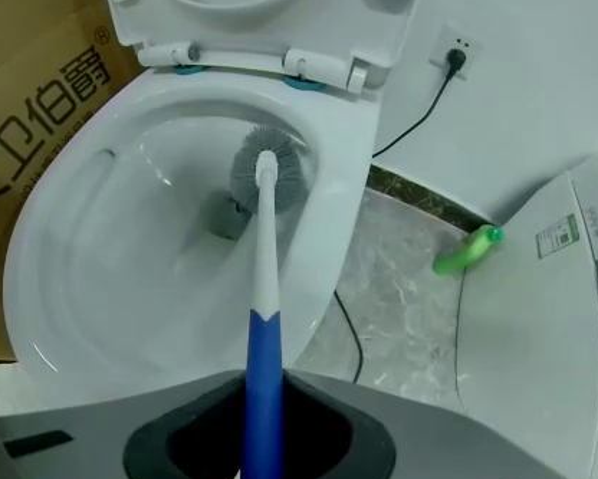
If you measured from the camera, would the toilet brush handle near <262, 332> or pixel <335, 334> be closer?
the toilet brush handle near <262, 332>

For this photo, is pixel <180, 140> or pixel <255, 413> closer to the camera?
pixel <255, 413>

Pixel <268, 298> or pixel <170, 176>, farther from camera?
pixel <170, 176>

